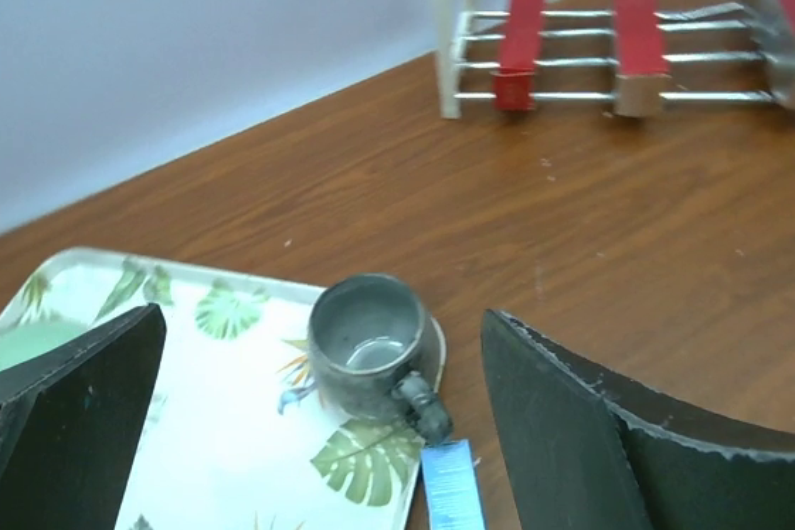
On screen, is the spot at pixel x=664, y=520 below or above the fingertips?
Below

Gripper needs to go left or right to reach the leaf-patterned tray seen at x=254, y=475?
Left

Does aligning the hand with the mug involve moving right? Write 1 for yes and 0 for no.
1

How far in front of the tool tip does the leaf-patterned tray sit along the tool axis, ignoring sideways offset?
5.8 centimeters

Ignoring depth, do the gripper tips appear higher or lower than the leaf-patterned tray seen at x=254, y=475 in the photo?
Higher

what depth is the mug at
44.2 centimeters

